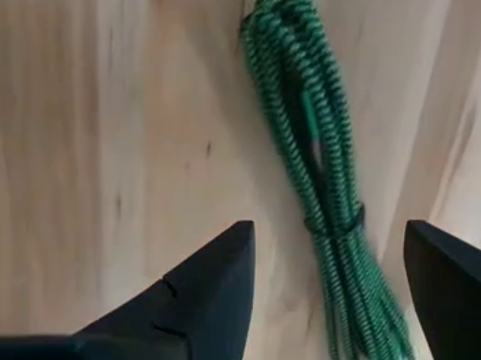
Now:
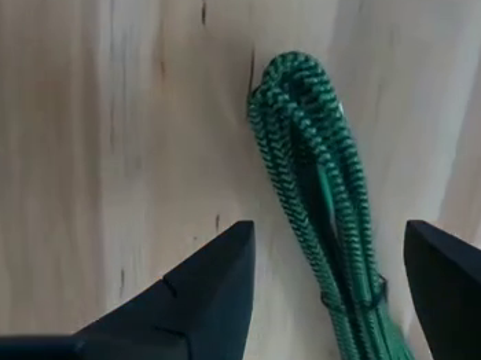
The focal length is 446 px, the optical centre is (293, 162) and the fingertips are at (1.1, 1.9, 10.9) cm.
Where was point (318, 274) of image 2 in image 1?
[302, 199]
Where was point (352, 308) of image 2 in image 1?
[332, 231]
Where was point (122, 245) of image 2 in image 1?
[119, 171]
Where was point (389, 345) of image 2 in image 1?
[366, 268]
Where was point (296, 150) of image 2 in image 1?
[285, 72]
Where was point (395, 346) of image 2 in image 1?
[371, 270]
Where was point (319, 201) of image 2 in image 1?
[303, 123]
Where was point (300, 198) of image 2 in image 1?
[287, 122]
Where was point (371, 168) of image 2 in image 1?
[353, 93]
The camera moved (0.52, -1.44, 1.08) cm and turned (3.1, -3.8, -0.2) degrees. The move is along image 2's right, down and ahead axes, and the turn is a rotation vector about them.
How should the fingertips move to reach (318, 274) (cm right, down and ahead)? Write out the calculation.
Same point in image 1: (302, 199)
Lens distortion: small
Without the rotation = (302, 199) rotated by (-3.1, 3.8, 0.2) degrees = (332, 224)
Shift in y = 224 - 274 = -50 px
Pixels from centre = 224 - 162 = 62 px
Depth = (focal length * move down - pixels from centre * move ahead) / shift = (446 * (-1.44) - 62 * 1.08) / (-50) = (-642.24 - 66.96) / (-50) = -709.2 / (-50) = 14.2 cm
Right of the camera = (x - centre x) * depth / focal length = (318 - 293) * 14.2 / 446 = 0.8 cm
Down from the camera = (y - centre y) * depth / focal length = (274 - 162) * 14.2 / 446 = 3.6 cm
Offset = (right, down, depth) - fingertips = (0.8, 3.6, 14.2) - (1.1, 1.9, 10.9) = (-0.3, 1.7, 3.3) cm
Between the fingers? no
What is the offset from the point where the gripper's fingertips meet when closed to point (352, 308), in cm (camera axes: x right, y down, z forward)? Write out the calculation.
Same point in image 1: (332, 231)
Lens distortion: small
Without the rotation = (332, 231) rotated by (-3.1, 3.8, 0.2) degrees = (362, 257)
Shift in y = 257 - 308 = -51 px
Pixels from centre = 257 - 162 = 95 px
Depth = (focal length * move down - pixels from centre * move ahead) / shift = (446 * (-1.44) - 95 * 1.08) / (-51) = (-642.24 - 102.6) / (-51) = -744.84 / (-51) = 14.6 cm
Right of the camera = (x - centre x) * depth / focal length = (352 - 293) * 14.6 / 446 = 1.9 cm
Down from the camera = (y - centre y) * depth / focal length = (308 - 162) * 14.6 / 446 = 4.8 cm
Offset = (right, down, depth) - fingertips = (1.9, 4.8, 14.6) - (1.1, 1.9, 10.9) = (0.8, 2.9, 3.7) cm
Between the fingers? no
